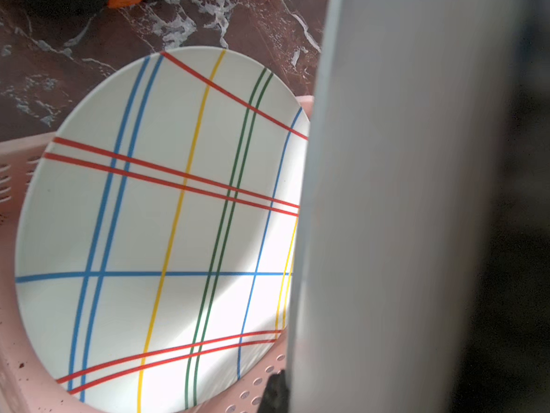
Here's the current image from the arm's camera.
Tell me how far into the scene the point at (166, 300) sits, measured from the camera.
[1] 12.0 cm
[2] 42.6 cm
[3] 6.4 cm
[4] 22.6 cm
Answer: 4
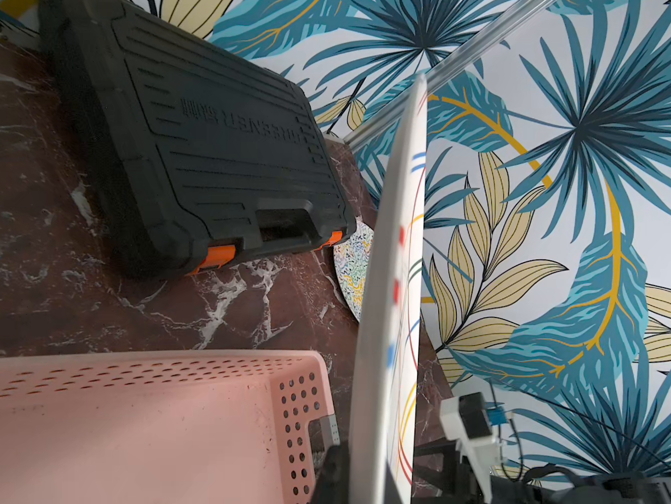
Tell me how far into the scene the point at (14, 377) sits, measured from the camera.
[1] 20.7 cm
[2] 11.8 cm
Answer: 1
